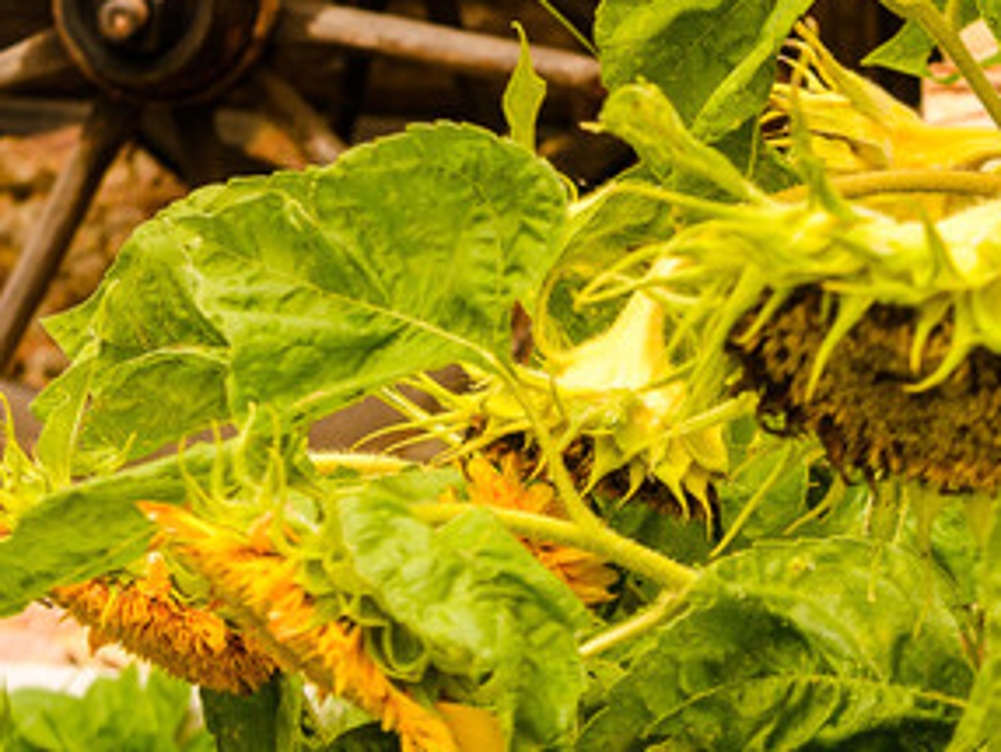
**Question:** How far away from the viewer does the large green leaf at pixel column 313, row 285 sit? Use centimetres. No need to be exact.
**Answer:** About 90 cm.

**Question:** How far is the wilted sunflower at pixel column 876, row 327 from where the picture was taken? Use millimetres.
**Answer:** About 832 mm.

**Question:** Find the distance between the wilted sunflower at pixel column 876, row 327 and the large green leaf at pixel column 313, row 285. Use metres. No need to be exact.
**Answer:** About 0.20 m.

